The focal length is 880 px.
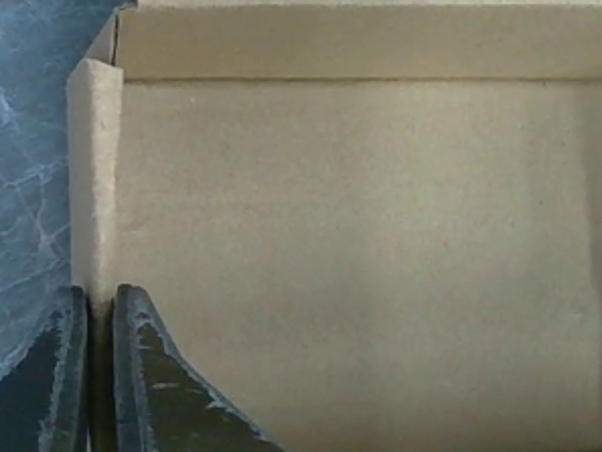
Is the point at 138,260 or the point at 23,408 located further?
the point at 138,260

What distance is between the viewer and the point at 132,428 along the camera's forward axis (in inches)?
3.42

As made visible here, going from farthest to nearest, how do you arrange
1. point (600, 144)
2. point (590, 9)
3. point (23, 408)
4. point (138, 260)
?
point (600, 144), point (138, 260), point (590, 9), point (23, 408)

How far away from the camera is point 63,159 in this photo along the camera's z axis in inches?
7.17

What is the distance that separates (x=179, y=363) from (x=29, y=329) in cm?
8.7

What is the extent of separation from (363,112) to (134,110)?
0.163 ft

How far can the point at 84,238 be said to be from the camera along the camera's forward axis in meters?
0.139

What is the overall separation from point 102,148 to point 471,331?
105 millimetres

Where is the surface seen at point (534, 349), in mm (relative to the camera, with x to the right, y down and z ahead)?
(50, 27, 211)

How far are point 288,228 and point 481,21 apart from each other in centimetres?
5.9

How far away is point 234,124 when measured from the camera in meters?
0.186

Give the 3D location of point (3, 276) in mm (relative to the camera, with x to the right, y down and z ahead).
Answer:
(-64, 11, 179)

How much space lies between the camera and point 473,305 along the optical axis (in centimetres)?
20.6

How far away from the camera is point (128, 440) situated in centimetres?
8.5

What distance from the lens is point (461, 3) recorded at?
0.493 ft

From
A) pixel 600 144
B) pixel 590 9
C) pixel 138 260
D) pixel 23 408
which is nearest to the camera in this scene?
pixel 23 408

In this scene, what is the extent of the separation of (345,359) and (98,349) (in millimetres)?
88

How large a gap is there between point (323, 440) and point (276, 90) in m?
0.077

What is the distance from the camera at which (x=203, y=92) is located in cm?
18.3

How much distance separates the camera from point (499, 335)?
0.208m

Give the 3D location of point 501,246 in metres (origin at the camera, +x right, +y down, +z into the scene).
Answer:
(0.043, 0.004, 0.208)

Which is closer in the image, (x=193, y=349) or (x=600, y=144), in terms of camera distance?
(x=193, y=349)
